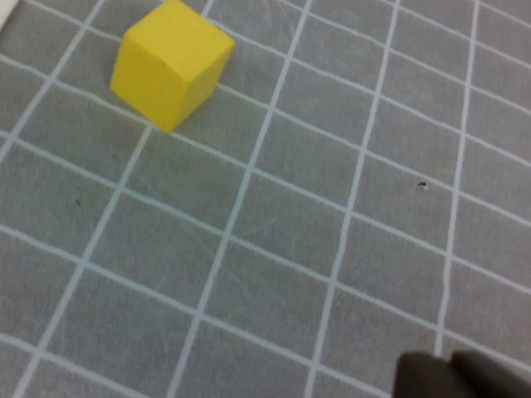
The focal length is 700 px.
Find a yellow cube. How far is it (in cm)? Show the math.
Location: (171, 62)
Edge pixels: (134, 109), (203, 16)
Size in pixels = sqrt((203 - 134)^2 + (109 - 16)^2) = 116 px
True size ≈ 5.0 cm
Distance = focal length * true size / size in pixels = 700 * 5.0 / 116 = 30.2 cm
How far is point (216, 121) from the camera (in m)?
0.322
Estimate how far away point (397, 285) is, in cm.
30.0
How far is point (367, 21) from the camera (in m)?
0.389
